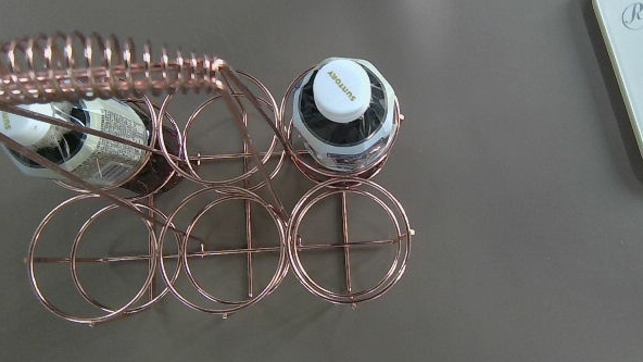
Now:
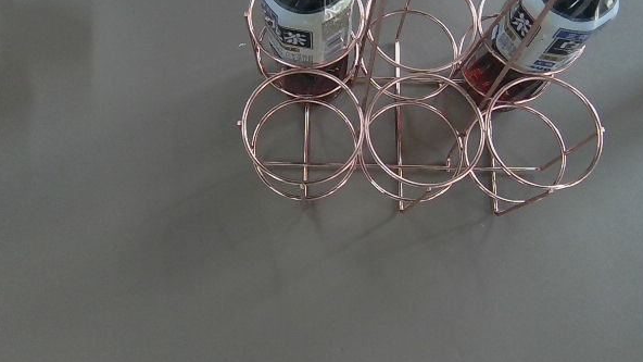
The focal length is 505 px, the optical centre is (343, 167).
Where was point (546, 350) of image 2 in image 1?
out of view
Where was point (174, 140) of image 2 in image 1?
[18, 241]
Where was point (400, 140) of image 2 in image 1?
[249, 223]
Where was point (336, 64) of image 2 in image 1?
[134, 180]
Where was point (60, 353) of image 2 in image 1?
out of view
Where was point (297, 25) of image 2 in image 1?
[45, 176]
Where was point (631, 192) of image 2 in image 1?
[493, 256]
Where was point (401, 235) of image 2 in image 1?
[252, 322]
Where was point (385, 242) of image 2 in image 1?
[235, 331]
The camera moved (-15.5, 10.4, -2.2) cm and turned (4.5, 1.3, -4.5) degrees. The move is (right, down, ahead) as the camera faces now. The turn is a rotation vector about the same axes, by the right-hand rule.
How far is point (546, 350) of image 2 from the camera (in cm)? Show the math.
Same point in image 1: out of view, so can't triangulate
Depth by eye: about 43.9 cm
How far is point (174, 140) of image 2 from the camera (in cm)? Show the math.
Same point in image 1: (18, 241)
Lens distortion: small
Corrected for the turn = (18, 241) rotated by (-4.5, -1.3, 4.5) degrees = (-9, 256)
Shift in x = -9 - 174 = -183 px
Pixels from centre = -9 - 343 = -352 px
Depth = (focal length * move right - pixels from centre * move ahead) / shift = (505 * (-15.5) - (-352) * (-2.2)) / (-183) = (-7827.5 - 774.4) / (-183) = -8601.9 / (-183) = 47.0 cm
